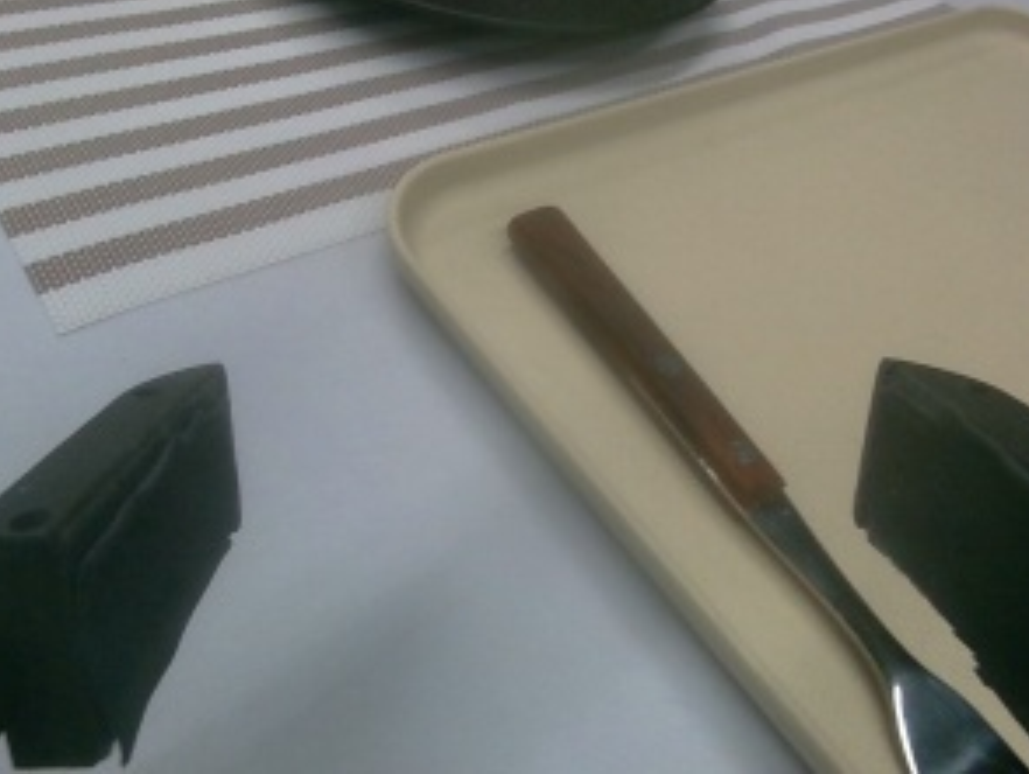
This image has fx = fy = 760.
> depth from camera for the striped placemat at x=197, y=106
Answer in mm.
243 mm
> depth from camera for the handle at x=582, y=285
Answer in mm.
199 mm
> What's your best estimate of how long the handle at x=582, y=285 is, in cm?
9.7 cm
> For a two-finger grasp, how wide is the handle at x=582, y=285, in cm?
1.4 cm
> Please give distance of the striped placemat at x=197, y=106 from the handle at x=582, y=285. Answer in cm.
13.9 cm
